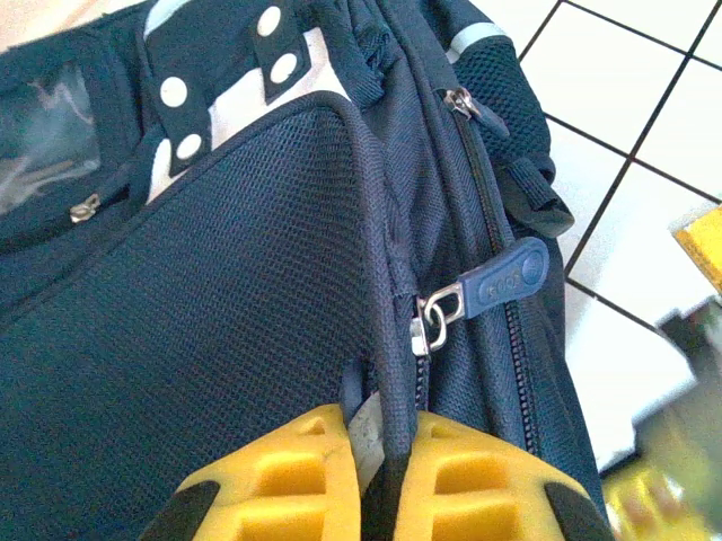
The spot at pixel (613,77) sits 31.6 cm from the camera.
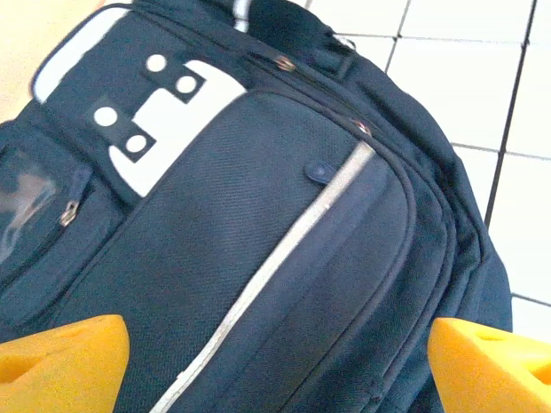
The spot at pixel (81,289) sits 23.3 cm from the camera.
